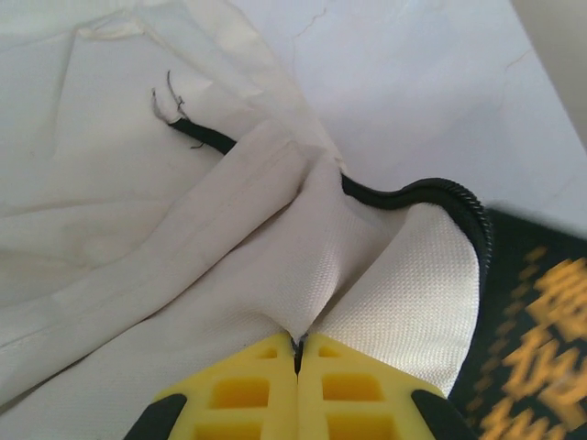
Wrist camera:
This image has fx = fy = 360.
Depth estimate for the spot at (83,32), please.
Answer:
0.288 m.
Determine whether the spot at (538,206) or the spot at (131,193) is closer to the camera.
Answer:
The spot at (131,193).
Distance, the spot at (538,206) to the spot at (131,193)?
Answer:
0.417 m.
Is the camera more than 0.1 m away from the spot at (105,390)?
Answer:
Yes.
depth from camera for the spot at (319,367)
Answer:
0.073 m.
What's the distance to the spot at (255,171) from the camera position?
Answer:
0.265 m.
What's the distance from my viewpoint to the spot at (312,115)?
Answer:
0.330 m.
